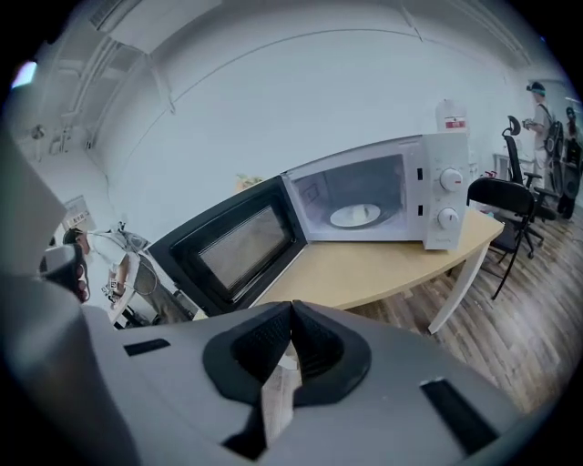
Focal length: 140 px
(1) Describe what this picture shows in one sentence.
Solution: A wide-angle view from behind a gripper shows a white microwave on a pale wooden table in a room with white walls, with people and black chairs in the background.
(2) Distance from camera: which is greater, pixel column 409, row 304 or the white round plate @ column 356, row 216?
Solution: pixel column 409, row 304
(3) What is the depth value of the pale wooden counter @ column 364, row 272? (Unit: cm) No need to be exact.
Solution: 28 cm
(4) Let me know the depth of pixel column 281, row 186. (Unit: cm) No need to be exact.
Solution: 36 cm
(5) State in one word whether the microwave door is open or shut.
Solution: Open
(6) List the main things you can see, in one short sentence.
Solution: A microwave, a plate, a table, a plastic bottle, chairs, people and a gripper are in view.
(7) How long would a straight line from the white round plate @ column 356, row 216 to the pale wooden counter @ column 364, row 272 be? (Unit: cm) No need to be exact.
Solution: 17 cm
